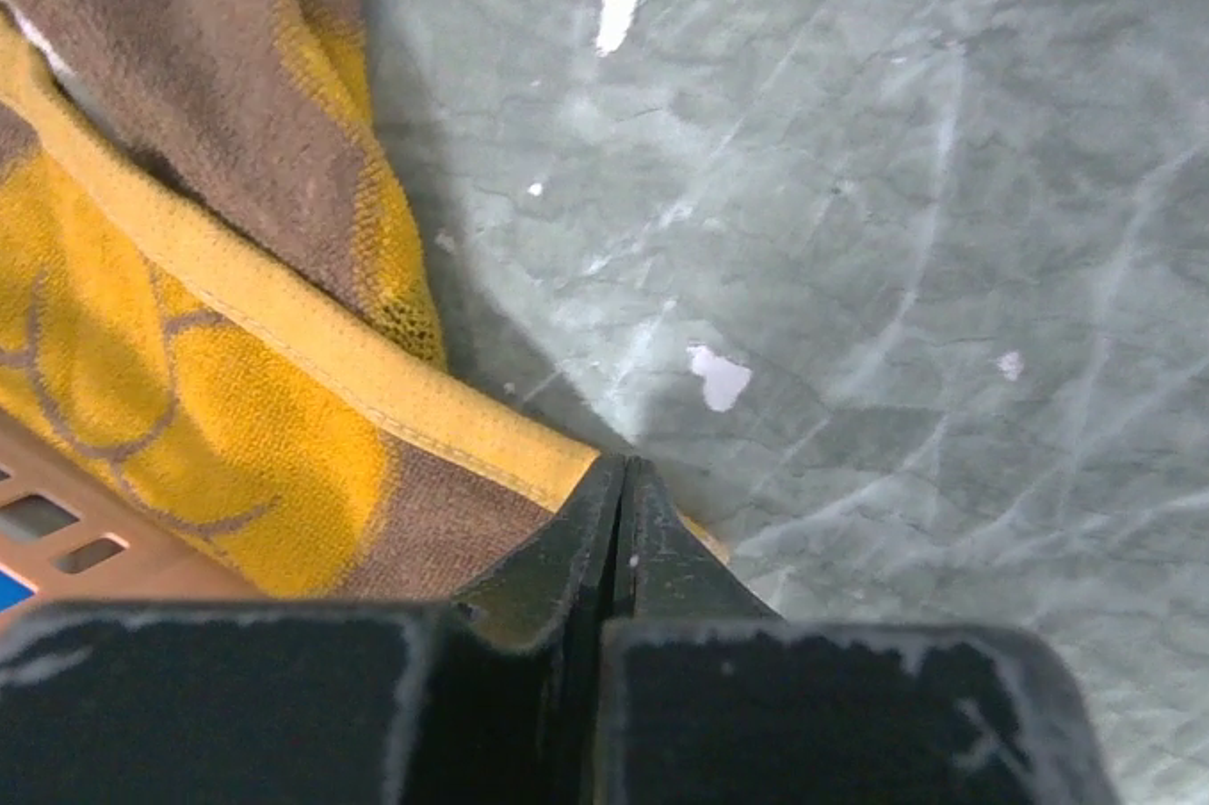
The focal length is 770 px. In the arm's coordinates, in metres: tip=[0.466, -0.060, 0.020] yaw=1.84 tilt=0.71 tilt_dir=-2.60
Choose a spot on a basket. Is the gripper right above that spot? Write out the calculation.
Basket: at (25, 536)
Where the gripper would land: (644, 455)
Offset right in the image ≈ -0.135 m
Offset up in the image ≈ -0.022 m
Image right, in the arm's axes = (cos(yaw), sin(yaw)) = (cos(1.84), sin(1.84)) = (-0.266, 0.964)
Image up, in the arm's axes = (-sin(yaw), cos(yaw)) = (-0.964, -0.266)
Move = offset right × image right + offset up × image up = -0.135 × (-0.266, 0.964) + (-0.022) × (-0.964, -0.266) = (0.057, -0.124) m
Goal = tip + move = (0.466, -0.060) + (0.057, -0.124) = (0.523, -0.184) m
Distance to move = √(0.057² + (-0.124)²) = 0.136 m
Lined up (within 0.02 m)? 0.136 ≥ 0.02, so no
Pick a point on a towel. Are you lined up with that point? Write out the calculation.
Towel: at (166, 278)
Where the gripper would land: (644, 455)
Offset right in the image ≈ -0.095 m
Offset up in the image ≈ 0.036 m
Image right, in the arm's axes = (cos(yaw), sin(yaw)) = (cos(1.84), sin(1.84)) = (-0.266, 0.964)
Image up, in the arm's axes = (-sin(yaw), cos(yaw)) = (-0.964, -0.266)
Move = offset right × image right + offset up × image up = -0.095 × (-0.266, 0.964) + 0.036 × (-0.964, -0.266) = (-0.009, -0.101) m
Goal = tip + move = (0.466, -0.060) + (-0.009, -0.101) = (0.457, -0.161) m
Distance to move = √((-0.009)² + (-0.101)²) = 0.101 m
Lined up (within 0.02 m)? 0.101 ≥ 0.02, so no
